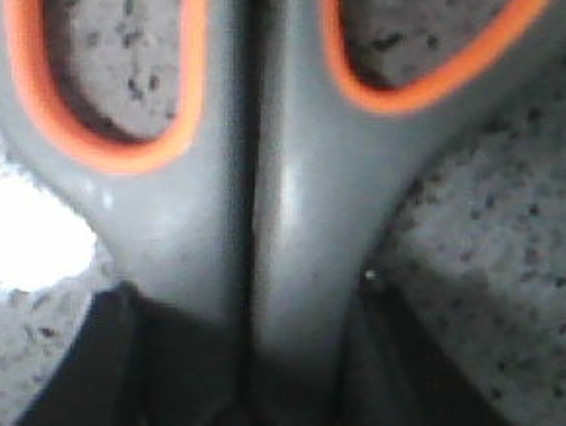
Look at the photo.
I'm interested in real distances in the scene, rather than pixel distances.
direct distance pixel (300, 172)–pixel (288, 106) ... 0.8 cm
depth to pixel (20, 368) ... 13.0 cm
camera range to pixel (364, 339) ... 10.3 cm
